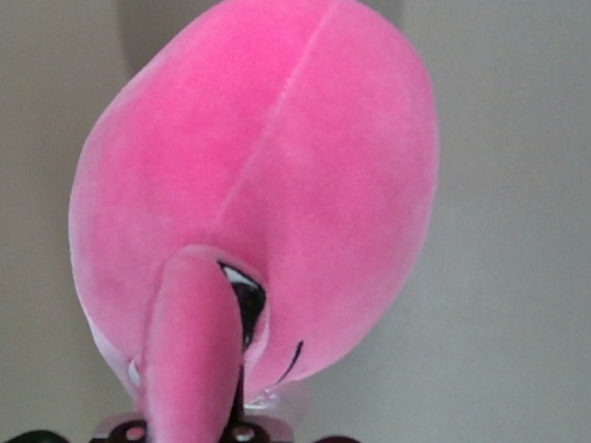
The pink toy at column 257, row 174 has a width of 14.8 cm.
